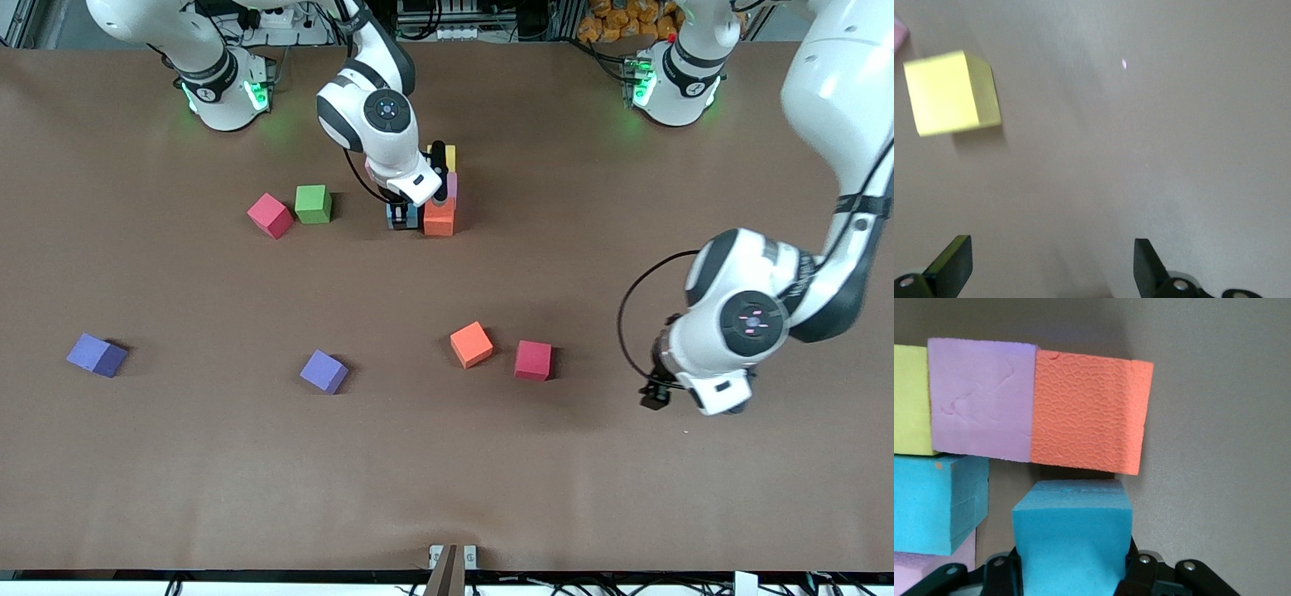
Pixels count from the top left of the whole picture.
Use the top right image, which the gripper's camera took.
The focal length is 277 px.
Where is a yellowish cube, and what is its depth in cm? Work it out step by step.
Pixel: (951, 94)
Edges: (911, 102), (995, 85)
Apparent span = √((995 - 911)² + (102 - 85)²) = 86 px
True span ≈ 8.1 cm
Depth = focal length × true span / apparent span = 277 × 8.1 / 86 = 26.1 cm
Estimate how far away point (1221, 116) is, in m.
0.278
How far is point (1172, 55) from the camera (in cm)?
27.5
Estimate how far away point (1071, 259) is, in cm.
31.3
